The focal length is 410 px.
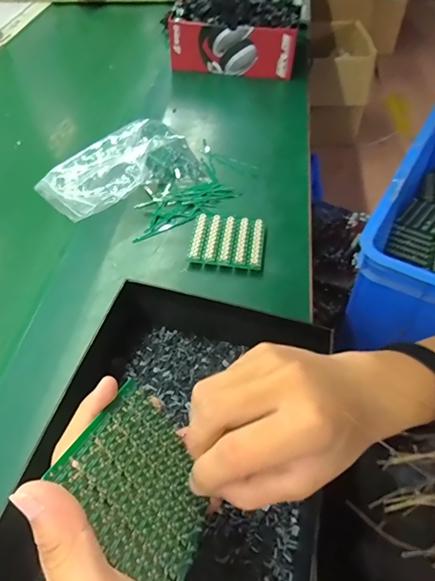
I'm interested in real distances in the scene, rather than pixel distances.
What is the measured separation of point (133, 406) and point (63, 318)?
228 millimetres

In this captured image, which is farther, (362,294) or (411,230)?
(411,230)

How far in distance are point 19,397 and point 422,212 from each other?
832mm

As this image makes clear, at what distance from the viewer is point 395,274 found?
0.561m

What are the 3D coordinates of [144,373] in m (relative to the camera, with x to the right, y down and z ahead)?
(-0.064, 0.071, 0.359)

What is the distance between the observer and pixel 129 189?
0.529 m

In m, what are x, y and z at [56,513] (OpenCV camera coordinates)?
(-0.063, 0.086, 0.164)

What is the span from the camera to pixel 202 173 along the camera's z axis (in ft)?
1.924

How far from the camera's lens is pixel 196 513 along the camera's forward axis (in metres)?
0.232

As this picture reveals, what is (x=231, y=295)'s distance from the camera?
0.465 metres

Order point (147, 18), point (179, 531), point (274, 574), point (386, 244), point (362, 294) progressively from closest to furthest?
point (179, 531), point (274, 574), point (362, 294), point (386, 244), point (147, 18)

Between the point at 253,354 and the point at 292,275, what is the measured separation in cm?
26.2

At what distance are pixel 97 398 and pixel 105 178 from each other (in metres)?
0.379

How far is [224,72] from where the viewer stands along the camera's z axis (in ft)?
2.596

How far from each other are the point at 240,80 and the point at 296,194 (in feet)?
1.254

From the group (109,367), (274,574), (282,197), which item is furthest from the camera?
(282,197)

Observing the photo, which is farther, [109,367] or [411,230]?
[411,230]

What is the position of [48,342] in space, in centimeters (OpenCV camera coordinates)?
(-17.2, 5.2, 41.7)

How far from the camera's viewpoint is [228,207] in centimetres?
55.4

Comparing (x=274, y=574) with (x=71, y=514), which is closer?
(x=71, y=514)

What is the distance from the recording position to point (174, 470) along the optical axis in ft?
0.783

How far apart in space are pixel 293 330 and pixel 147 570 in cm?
20.0

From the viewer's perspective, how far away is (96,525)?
18.4 cm
